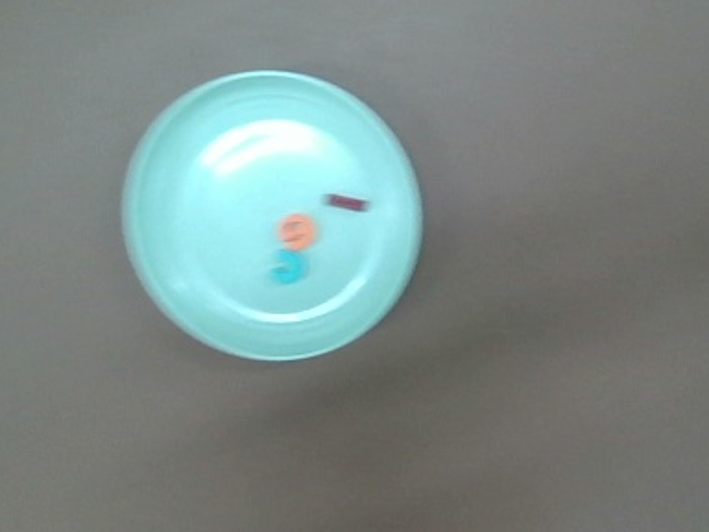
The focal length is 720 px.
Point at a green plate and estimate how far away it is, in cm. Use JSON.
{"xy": [209, 261], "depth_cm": 51.2}
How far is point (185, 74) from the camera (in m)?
0.48
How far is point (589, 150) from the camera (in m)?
0.52
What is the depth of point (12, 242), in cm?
50.5
